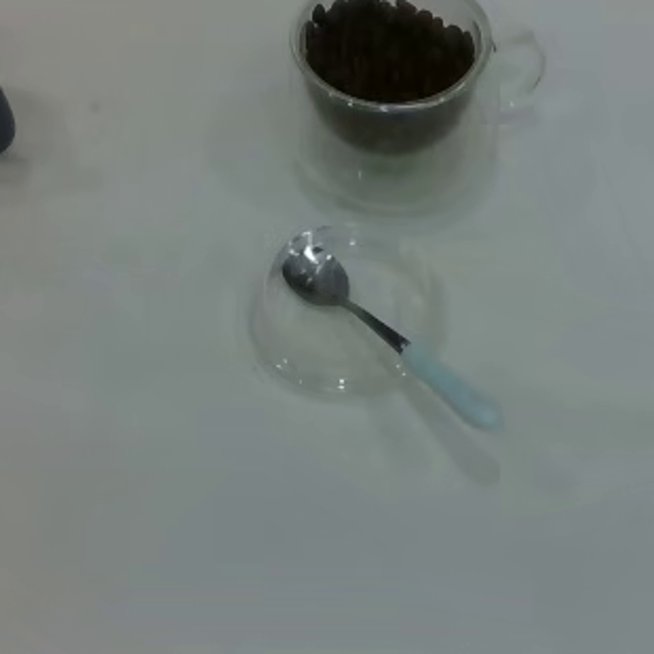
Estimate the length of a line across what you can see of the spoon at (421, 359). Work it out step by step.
Actual size ≈ 12.5 cm
Edges: (288, 253), (501, 423)
Size in pixels = √((501 - 288)² + (423 - 253)²) = 273 px
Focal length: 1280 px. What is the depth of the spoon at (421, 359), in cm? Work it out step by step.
Distance from the camera = focal length · actual size / size in pixels = 1280 · 12.5 / 273 = 58.6 cm
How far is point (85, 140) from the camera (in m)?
0.609
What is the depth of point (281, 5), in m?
0.660
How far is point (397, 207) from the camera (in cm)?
59.4
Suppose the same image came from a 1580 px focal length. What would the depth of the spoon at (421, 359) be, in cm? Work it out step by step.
Distance from the camera = focal length · actual size / size in pixels = 1580 · 12.5 / 273 = 72.3 cm
